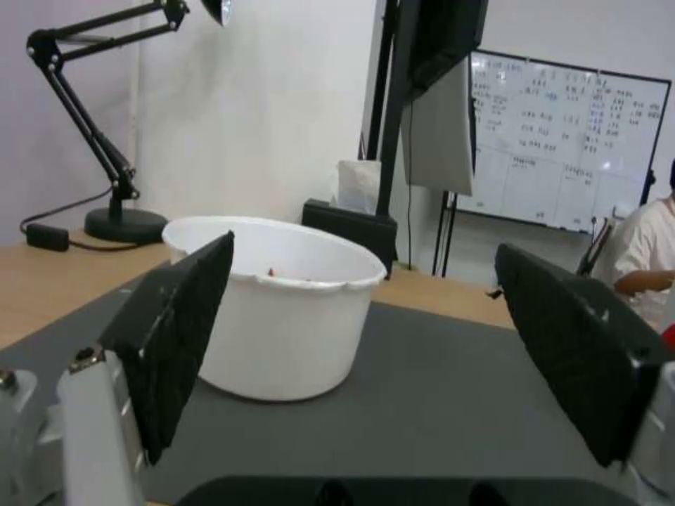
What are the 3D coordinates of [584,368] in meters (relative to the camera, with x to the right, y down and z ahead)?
(0.062, 0.022, 0.085)

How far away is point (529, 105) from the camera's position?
8.828 ft

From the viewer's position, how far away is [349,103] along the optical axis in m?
0.807

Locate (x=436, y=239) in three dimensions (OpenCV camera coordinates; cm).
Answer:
(86.2, -8.7, 298.8)

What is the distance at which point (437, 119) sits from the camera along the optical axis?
1821 millimetres

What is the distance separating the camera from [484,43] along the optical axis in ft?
8.819

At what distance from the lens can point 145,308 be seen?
84 millimetres

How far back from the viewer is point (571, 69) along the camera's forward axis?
265.3 centimetres

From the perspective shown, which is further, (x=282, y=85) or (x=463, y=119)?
(x=463, y=119)

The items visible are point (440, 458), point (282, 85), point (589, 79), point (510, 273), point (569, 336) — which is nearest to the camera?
point (569, 336)

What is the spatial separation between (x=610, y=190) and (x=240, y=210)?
3.204 meters

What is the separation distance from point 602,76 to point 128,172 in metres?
3.312

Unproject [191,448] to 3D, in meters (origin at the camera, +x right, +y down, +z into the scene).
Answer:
(-0.107, 0.107, 0.247)

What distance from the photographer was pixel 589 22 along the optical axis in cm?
265.4

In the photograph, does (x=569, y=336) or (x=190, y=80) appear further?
(x=190, y=80)

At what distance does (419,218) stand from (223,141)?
2.382m

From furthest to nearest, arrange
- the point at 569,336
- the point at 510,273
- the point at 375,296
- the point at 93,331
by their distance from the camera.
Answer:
1. the point at 375,296
2. the point at 93,331
3. the point at 510,273
4. the point at 569,336

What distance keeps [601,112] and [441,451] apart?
3277 millimetres

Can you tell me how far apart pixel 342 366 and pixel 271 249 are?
189 millimetres

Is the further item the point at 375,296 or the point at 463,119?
the point at 463,119

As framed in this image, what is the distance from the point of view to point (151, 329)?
0.078 metres

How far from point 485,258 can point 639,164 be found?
4.317 ft

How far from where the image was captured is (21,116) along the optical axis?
777 millimetres
